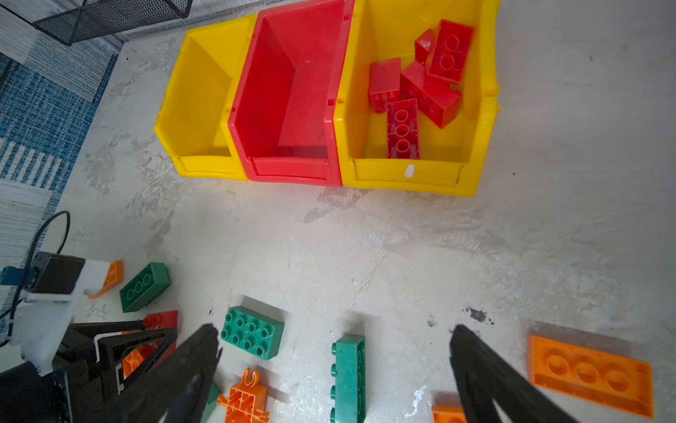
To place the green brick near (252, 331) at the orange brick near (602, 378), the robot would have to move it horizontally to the right in the image.
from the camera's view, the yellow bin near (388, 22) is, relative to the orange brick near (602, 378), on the left.
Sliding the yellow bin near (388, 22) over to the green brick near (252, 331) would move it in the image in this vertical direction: down.
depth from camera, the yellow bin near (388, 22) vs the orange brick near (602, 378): farther
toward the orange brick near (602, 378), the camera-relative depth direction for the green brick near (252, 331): closer
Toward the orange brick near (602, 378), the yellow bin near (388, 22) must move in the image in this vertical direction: down.
